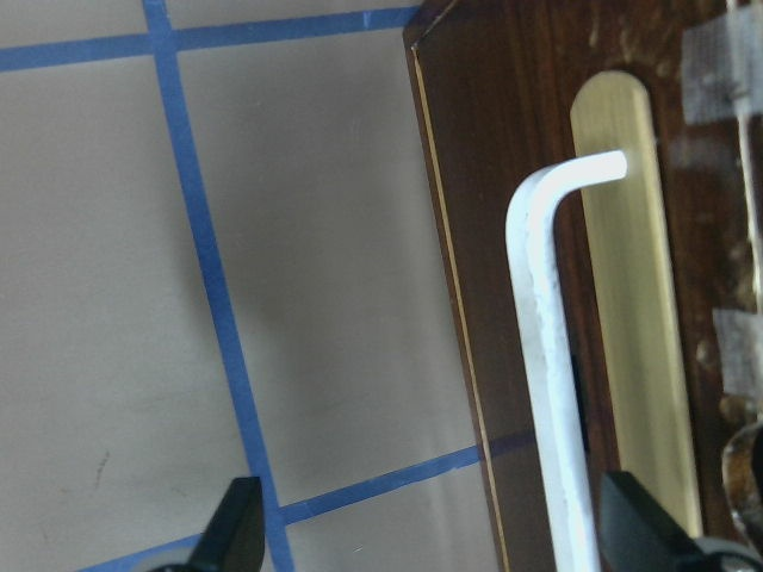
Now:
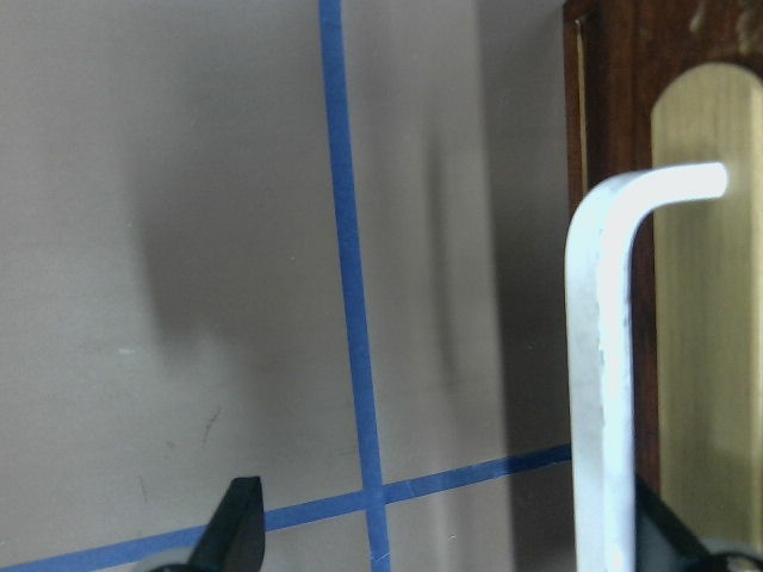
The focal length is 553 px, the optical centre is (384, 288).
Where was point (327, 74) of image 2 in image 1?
[171, 131]
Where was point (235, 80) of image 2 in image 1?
[82, 149]
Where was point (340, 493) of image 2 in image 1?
hidden
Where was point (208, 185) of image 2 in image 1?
[68, 248]
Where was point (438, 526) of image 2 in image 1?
[342, 540]
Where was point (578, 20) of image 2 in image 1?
[413, 47]
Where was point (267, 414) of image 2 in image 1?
[155, 453]
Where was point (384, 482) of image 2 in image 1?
[281, 504]
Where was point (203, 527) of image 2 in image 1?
[106, 564]
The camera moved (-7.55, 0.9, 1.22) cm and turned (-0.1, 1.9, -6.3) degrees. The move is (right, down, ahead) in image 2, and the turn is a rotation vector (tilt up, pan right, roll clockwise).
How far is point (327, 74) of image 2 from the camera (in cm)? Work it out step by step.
Same point in image 1: (171, 131)
Lens distortion: small
Without the rotation = (171, 131) rotated by (0.1, -1.9, 6.3) degrees = (169, 104)
Parallax in x = 169 - 327 = -158 px
Pixels from centre = 169 - 384 = -215 px
Depth = (focal length * move right - pixels from centre * move ahead) / parallax = (553 * (-7.55) - (-215) * 1.22) / (-158) = (-4175.15 - (-262.3)) / (-158) = -3912.85 / (-158) = 24.8 cm
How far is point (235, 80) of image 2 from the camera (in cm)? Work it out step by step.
Same point in image 1: (82, 149)
Lens distortion: small
Without the rotation = (82, 149) rotated by (0.1, -1.9, 6.3) degrees = (75, 111)
Parallax in x = 75 - 235 = -160 px
Pixels from centre = 75 - 384 = -309 px
Depth = (focal length * move right - pixels from centre * move ahead) / parallax = (553 * (-7.55) - (-309) * 1.22) / (-160) = (-4175.15 - (-376.98)) / (-160) = -3798.17 / (-160) = 23.7 cm
